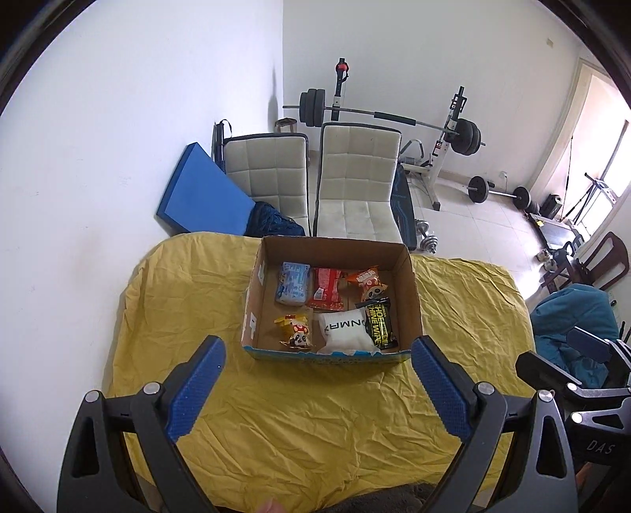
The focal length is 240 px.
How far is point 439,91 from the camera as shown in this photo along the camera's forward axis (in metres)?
1.429

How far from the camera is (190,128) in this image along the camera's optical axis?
2.081 feet

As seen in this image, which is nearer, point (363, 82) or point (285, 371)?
point (285, 371)

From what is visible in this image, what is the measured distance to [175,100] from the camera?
0.506m

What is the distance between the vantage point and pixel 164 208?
560 mm

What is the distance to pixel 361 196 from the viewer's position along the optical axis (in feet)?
3.939

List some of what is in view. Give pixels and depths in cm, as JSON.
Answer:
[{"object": "yellow snack bag", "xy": [295, 330], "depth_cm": 44.1}, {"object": "black wipes pack", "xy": [379, 326], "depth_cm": 48.6}, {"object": "white pouch", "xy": [344, 330], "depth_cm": 44.5}, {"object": "yellow-covered table", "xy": [316, 414], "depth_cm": 40.3}, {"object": "light blue pack", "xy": [293, 283], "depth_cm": 51.0}, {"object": "orange panda bag", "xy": [369, 283], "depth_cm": 50.8}]

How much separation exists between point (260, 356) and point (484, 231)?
7.086ft

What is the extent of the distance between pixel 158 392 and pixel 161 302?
0.530 m

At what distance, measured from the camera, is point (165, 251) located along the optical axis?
0.560m

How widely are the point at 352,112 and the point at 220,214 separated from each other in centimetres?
138.6

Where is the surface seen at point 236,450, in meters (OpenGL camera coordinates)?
(-0.153, -0.346, -0.340)

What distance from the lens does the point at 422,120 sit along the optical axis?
1.686m

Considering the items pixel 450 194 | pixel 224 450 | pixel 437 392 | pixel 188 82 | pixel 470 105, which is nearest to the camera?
pixel 437 392

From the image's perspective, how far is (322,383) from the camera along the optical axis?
44.1 cm

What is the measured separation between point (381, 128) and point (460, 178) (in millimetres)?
1762

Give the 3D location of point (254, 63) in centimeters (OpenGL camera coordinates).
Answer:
(-35.0, 114.9, -97.3)

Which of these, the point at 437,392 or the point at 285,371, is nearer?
the point at 437,392
